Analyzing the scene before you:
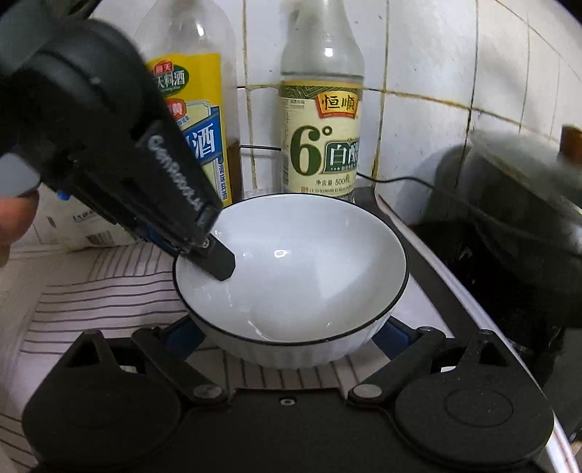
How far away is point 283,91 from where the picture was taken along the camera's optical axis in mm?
175

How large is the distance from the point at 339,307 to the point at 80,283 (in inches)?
8.74

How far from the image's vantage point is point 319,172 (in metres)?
0.197

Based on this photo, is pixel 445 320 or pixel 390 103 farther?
pixel 390 103

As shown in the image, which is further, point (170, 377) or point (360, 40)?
point (360, 40)

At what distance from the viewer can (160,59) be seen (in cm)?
13.3

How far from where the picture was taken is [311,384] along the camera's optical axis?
136 mm

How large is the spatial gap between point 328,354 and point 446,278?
0.162 metres

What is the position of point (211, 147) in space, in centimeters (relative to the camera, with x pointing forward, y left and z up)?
(17.2, 5.2, 7.2)

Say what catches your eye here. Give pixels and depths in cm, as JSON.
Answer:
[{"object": "striped cloth", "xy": [90, 290], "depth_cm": 18.7}]

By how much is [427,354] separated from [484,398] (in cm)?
2.6

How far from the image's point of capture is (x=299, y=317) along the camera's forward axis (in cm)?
14.2

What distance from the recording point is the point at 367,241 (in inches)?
5.71

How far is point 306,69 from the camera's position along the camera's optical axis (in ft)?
0.518

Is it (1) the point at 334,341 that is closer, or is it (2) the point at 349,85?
(1) the point at 334,341

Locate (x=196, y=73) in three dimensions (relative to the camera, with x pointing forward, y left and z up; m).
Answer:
(0.140, 0.058, 0.115)

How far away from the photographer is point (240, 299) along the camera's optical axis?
146mm

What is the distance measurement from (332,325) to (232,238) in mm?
77
